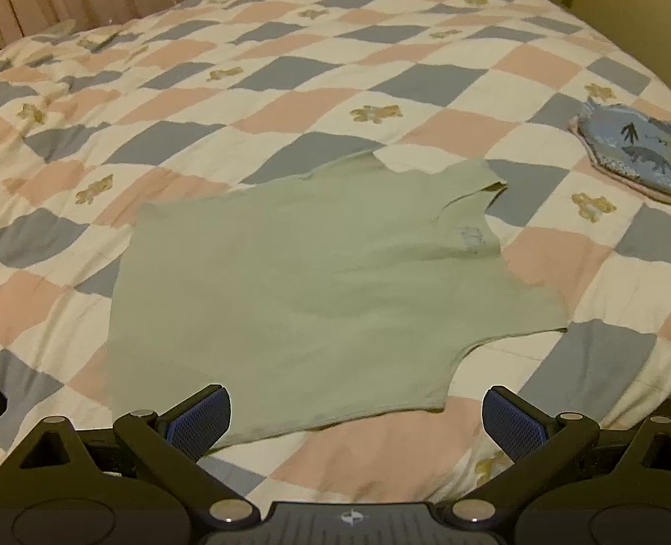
[request] Locate the quilt and estimate the distance from the camera (cm).
[reply] (302, 63), 76.5 centimetres
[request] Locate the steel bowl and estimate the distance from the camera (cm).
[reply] not in view
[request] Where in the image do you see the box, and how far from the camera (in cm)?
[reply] not in this picture
